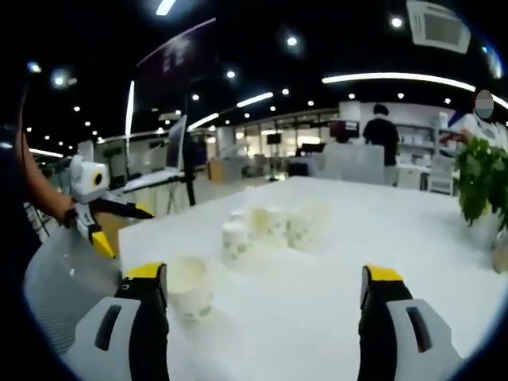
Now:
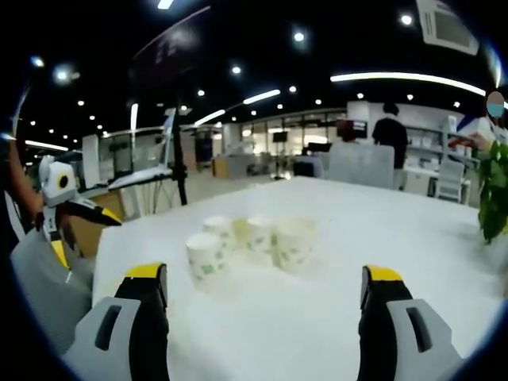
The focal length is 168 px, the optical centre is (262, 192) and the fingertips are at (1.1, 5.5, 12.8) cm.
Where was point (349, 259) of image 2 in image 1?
[347, 252]
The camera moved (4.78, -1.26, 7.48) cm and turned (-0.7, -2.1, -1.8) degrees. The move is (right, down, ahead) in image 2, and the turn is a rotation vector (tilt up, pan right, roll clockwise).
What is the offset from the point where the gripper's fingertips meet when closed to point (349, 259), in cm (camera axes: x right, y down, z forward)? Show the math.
Same point in image 1: (347, 252)
Lens distortion: too large to triangulate
Estimated depth ~ 28.1 cm
Right of the camera ~ 17.3 cm
Down from the camera ~ 13.4 cm
From the fingertips = (right, down, depth) - fingertips = (17.3, 13.4, 28.1) - (1.1, 5.5, 12.8) = (16.2, 7.9, 15.3) cm
Would closing now pinch that exact spot? no
